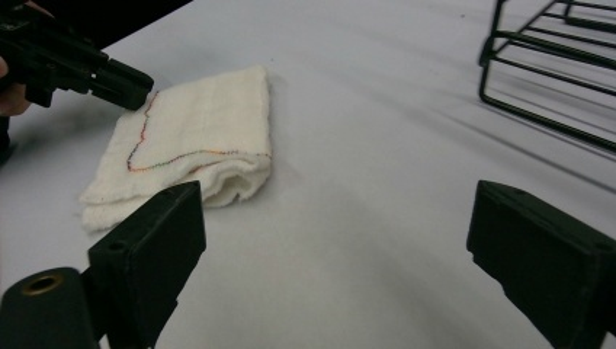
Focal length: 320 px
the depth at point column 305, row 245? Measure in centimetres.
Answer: About 17.7 cm from the camera.
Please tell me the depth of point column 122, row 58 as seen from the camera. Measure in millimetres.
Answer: I'd say 389 mm.
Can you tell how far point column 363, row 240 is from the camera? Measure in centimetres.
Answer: It's 17.0 cm away.
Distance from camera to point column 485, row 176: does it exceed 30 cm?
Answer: no
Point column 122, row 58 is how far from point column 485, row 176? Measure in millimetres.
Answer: My estimate is 418 mm.
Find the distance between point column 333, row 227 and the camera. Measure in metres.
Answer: 0.179 m, roughly.
